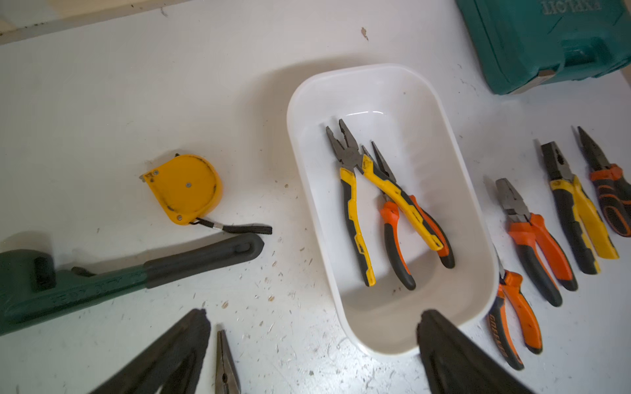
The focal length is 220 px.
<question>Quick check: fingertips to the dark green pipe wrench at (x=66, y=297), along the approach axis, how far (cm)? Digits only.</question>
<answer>6.8</answer>
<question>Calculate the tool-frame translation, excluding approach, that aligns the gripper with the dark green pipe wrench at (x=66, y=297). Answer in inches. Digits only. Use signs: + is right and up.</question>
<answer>[-8.3, -2.7]</answer>
